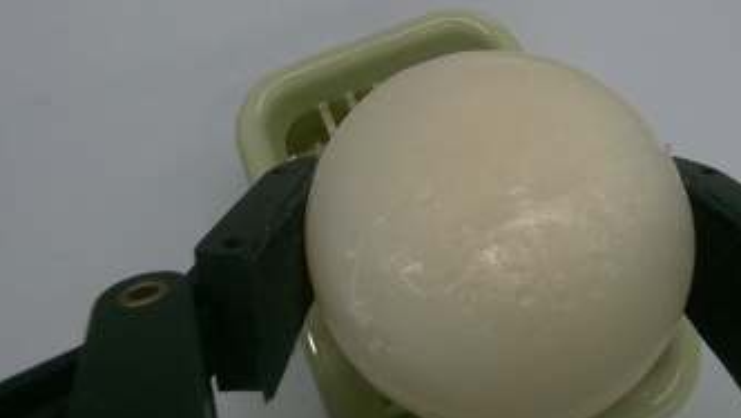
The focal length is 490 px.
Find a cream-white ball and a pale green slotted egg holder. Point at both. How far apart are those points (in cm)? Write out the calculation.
Cream-white ball: pixel (503, 238), depth ≈ 6.8 cm
Pale green slotted egg holder: pixel (302, 99), depth ≈ 14.2 cm
Gap across the image ≈ 5.6 cm
Depth gap = 14.2 - 6.8 = 7.4 cm
Total distance = sqrt(gap across the image^2 + depth gap^2) = sqrt(5.6^2 + 7.4^2) = 9.3 cm
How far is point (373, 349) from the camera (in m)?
0.07
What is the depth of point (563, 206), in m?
0.07
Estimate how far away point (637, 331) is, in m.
0.07
